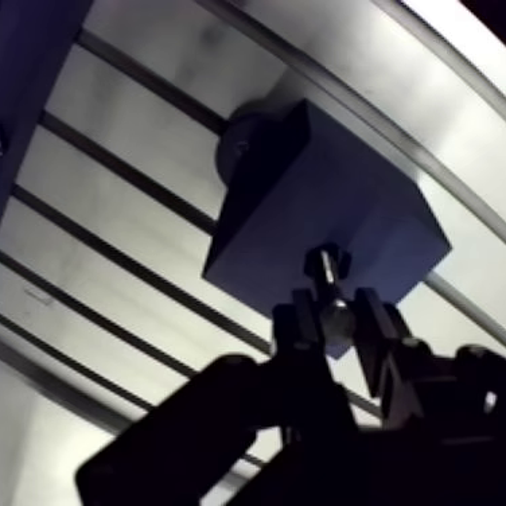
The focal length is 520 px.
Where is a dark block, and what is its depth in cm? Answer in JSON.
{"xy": [319, 191], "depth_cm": 19.0}
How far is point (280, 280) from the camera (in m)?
0.21
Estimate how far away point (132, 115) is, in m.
0.25
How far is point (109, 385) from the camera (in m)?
0.36
